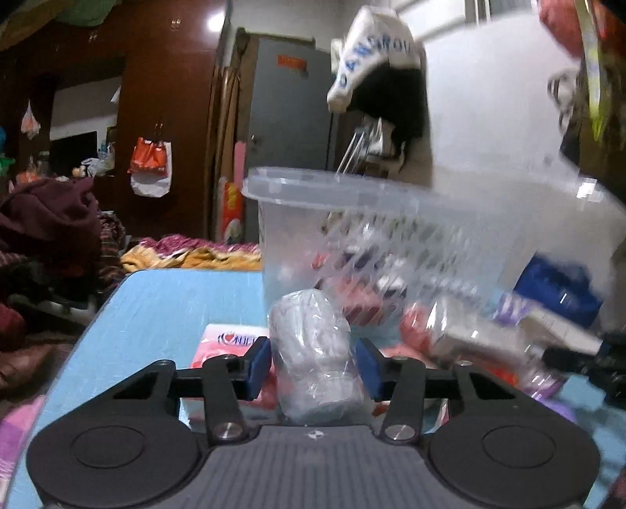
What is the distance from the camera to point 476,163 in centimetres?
91.8

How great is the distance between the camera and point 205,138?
198.1 centimetres

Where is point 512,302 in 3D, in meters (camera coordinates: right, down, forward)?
(0.211, 0.026, 0.255)

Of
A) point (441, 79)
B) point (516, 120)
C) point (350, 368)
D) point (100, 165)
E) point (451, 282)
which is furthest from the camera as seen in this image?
point (100, 165)

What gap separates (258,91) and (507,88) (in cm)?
215.4

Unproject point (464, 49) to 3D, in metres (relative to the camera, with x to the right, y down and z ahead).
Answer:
(0.649, -0.974, 0.828)

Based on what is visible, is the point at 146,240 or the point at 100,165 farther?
the point at 100,165

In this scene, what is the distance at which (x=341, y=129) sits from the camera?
247.2 cm

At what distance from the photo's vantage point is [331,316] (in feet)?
0.496

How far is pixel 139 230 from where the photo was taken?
82.44 inches

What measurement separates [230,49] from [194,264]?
2.437 metres

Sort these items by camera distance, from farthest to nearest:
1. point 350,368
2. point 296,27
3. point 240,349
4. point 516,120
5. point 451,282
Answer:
point 296,27
point 516,120
point 451,282
point 240,349
point 350,368

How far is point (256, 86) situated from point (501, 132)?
7.154ft

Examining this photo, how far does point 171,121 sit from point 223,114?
1.738 feet

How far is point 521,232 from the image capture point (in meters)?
0.750

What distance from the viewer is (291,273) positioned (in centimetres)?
21.9

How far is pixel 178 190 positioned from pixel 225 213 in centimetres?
47.9

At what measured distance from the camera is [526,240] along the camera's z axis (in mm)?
728

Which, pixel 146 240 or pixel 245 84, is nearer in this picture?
pixel 146 240

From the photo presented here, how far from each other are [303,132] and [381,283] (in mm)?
2624

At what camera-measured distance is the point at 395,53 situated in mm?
1060

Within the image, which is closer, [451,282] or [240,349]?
[240,349]

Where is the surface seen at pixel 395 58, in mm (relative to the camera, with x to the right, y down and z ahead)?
(398, -1059, 1069)
